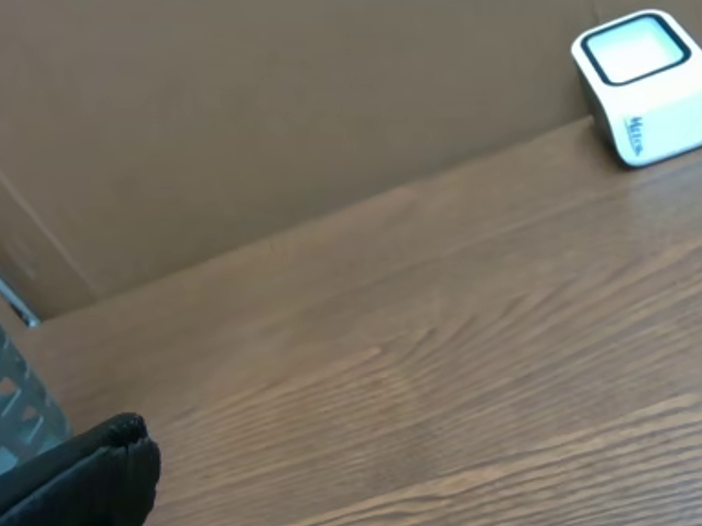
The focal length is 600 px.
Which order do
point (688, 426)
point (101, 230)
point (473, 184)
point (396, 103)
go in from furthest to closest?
point (101, 230)
point (396, 103)
point (473, 184)
point (688, 426)

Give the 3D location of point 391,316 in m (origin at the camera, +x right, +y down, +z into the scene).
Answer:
(0.031, 0.039, 0.441)

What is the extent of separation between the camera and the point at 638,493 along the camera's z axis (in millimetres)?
245

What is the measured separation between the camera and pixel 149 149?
676mm

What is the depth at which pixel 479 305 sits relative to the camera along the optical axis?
0.40 m

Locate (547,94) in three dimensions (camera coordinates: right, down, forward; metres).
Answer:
(0.199, -0.172, 0.578)

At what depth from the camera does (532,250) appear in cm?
42.7

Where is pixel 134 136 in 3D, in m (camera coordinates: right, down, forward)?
(-0.226, -0.135, 0.670)

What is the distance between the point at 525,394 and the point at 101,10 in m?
0.54

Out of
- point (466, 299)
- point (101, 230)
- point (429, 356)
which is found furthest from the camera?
point (101, 230)

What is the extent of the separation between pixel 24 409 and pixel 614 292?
35.7 centimetres

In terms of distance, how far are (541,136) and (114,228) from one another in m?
0.50

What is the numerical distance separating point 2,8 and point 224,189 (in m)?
0.26

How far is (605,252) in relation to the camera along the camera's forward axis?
1.267 feet

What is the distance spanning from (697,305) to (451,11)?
14.55 inches

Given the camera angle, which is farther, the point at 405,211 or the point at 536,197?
the point at 405,211

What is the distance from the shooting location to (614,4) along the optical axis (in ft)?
1.71

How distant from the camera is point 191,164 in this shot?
67.9cm

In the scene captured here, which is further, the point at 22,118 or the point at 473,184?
the point at 22,118

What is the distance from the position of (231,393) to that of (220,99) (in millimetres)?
321

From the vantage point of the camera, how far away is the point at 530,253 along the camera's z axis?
1.392 ft

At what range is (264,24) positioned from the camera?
584 millimetres
